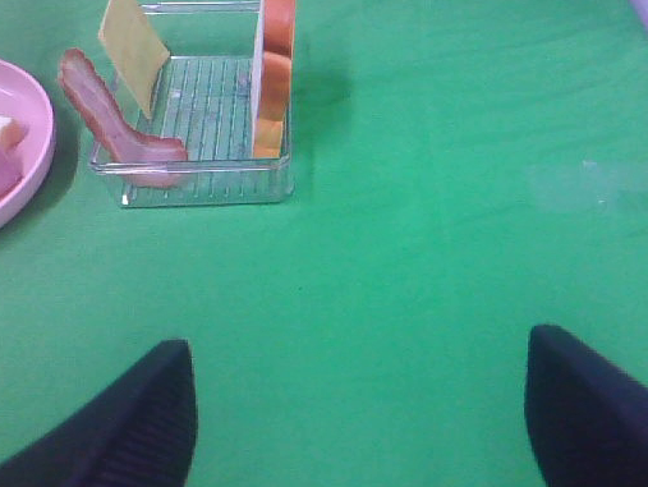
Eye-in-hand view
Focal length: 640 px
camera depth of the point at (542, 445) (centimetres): 11.3
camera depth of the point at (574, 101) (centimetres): 52.9
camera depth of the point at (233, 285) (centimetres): 42.6
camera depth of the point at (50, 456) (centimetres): 8.2
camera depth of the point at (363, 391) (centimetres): 38.1
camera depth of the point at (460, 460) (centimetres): 35.7
